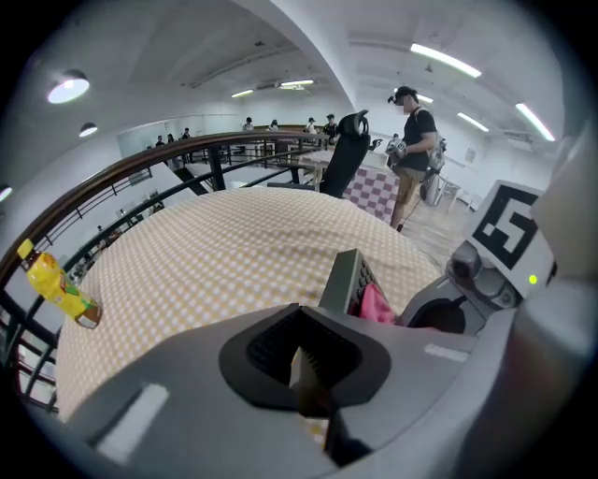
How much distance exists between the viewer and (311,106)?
4.849 metres

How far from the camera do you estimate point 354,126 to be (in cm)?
64.0

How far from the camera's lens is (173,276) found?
0.728 feet

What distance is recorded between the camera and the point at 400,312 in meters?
0.195

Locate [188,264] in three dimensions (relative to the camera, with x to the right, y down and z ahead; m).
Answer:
(-0.233, 0.060, 0.248)

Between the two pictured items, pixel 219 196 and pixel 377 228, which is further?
pixel 219 196

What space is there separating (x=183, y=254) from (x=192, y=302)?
5.23 inches

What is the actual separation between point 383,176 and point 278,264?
126.7 centimetres

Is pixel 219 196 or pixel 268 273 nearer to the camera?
pixel 268 273

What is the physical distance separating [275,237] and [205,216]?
24.9 centimetres

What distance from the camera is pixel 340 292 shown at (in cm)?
12.4

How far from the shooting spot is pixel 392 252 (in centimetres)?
31.2

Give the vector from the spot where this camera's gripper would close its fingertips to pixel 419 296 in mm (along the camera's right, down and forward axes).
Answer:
(119, 10, 6)

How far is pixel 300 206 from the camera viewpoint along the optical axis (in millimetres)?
448

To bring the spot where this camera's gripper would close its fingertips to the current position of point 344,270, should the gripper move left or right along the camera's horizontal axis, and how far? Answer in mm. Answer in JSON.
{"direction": "right", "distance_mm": 37}

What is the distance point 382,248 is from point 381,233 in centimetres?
7.0

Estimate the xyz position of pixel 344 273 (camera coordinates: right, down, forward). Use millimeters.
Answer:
(44, 37, 132)

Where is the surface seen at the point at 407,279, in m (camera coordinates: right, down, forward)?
(0.229, 0.092, 0.248)

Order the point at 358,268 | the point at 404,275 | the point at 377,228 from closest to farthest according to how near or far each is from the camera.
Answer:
the point at 358,268, the point at 404,275, the point at 377,228

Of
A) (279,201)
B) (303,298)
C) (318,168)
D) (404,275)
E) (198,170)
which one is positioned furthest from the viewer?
(198,170)

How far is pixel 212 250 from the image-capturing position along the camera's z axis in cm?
28.1

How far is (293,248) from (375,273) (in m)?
0.177

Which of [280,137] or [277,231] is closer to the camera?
[277,231]

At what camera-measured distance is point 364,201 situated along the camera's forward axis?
1266 mm

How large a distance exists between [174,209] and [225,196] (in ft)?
0.679

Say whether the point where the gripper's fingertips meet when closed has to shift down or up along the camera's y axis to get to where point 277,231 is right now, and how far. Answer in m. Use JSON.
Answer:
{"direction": "up", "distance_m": 0.064}

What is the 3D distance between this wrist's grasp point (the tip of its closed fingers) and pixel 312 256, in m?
0.177
